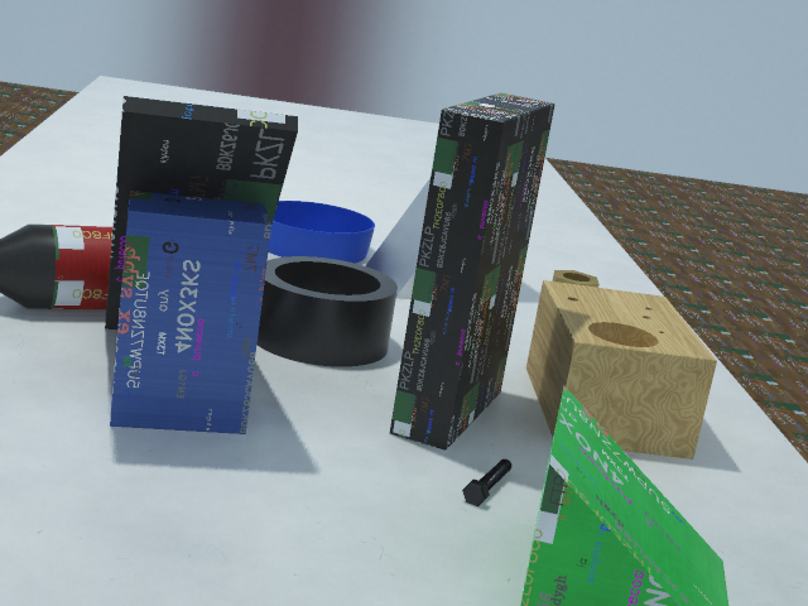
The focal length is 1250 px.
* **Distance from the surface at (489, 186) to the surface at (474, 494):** 172 mm
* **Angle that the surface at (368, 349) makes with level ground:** 90°
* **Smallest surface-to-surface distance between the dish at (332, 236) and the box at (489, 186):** 257 mm
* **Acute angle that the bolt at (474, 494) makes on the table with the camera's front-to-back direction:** 23°
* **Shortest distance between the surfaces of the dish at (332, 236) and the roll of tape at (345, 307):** 143 mm
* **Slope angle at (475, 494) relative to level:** 89°
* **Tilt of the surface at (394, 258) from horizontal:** 60°
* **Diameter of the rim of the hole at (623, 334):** 45 mm
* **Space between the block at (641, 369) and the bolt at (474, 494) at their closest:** 69 mm
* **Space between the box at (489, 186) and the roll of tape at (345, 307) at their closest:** 53 mm
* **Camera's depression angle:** 17°
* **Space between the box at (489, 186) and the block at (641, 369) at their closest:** 26 mm
